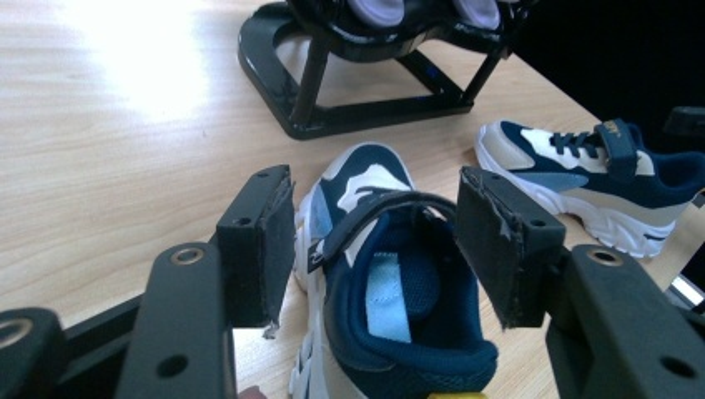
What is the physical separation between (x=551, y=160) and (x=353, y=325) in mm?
293

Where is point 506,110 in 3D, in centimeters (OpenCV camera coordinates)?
(21.9, -12.7, 51.2)

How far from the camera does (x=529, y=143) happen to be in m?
0.360

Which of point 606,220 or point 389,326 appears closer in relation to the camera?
point 389,326

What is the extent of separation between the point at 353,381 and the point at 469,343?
5.4 cm

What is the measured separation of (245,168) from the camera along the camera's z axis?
286 millimetres

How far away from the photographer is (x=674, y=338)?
0.171 feet

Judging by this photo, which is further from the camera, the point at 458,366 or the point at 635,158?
the point at 635,158

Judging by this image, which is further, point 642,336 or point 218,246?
point 218,246

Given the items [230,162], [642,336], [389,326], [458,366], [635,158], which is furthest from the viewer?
[635,158]

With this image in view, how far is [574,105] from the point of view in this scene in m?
0.620

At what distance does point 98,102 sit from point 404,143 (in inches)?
10.74

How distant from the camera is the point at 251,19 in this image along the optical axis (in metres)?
0.419

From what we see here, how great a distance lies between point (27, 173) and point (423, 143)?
1.079 feet

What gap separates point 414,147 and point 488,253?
0.971 ft

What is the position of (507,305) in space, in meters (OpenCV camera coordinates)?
(0.036, 0.024, 0.083)

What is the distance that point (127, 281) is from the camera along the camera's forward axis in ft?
0.669

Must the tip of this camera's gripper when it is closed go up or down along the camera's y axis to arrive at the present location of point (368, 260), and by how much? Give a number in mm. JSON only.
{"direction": "down", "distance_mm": 32}

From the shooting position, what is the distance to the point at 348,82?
1.377ft

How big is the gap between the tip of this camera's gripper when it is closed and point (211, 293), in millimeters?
58

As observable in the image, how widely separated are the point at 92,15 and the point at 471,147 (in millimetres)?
414

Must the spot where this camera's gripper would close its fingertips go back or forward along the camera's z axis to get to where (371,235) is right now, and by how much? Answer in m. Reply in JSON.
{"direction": "forward", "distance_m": 0.055}

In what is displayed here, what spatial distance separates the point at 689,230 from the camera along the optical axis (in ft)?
1.505

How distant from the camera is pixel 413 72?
488mm

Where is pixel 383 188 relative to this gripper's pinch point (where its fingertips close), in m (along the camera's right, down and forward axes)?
(0.016, -0.002, 0.129)

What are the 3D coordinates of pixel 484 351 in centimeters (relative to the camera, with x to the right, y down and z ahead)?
(4.8, 5.5, 12.9)

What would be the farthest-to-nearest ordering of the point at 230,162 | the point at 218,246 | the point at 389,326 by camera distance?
the point at 230,162, the point at 389,326, the point at 218,246
